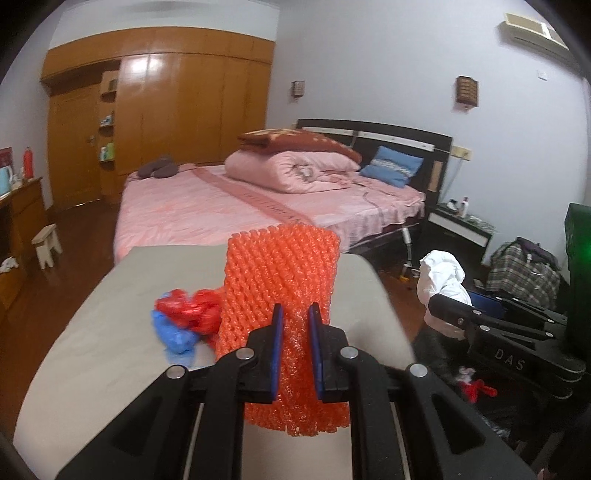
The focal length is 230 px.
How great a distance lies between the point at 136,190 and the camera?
1101 millimetres

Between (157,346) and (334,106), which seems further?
(334,106)

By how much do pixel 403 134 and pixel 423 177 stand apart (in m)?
0.434

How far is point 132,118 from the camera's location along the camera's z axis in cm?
193.6

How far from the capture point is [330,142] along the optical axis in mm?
1212

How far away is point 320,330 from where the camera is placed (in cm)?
9.7

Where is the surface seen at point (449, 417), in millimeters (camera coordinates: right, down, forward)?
(47, 51, 43)

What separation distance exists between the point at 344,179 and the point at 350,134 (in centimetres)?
97.2

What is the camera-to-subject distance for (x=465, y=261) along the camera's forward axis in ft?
3.955

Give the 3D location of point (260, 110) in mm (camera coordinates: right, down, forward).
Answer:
(-549, -2201, 3017)

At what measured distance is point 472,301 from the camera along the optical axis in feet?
0.515

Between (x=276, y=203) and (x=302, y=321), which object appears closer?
(x=302, y=321)

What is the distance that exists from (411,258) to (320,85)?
7.352 feet

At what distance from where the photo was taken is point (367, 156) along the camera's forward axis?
1.944m

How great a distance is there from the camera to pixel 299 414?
3.82 inches

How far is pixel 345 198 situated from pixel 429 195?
912 millimetres

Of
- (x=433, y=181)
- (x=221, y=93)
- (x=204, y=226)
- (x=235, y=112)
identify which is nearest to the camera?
(x=204, y=226)
